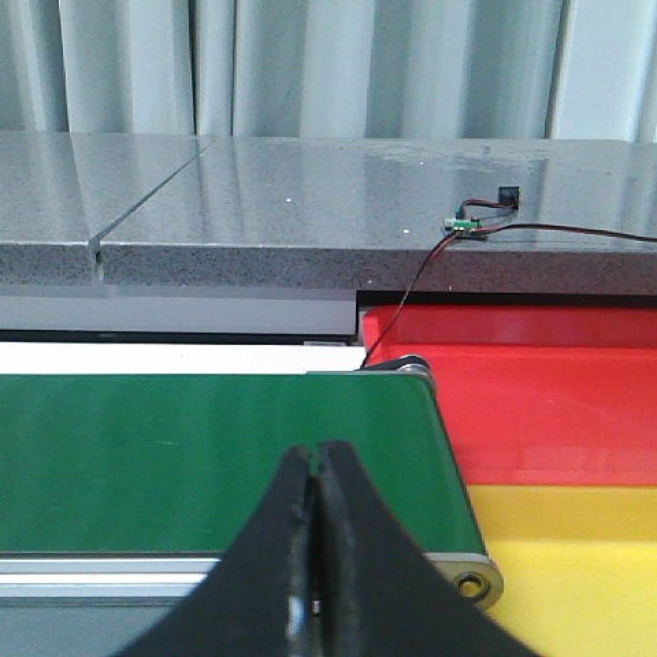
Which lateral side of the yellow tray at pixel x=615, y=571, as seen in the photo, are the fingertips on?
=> left
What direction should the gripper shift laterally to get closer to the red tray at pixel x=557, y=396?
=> right
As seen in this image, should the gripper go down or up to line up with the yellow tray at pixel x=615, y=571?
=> down
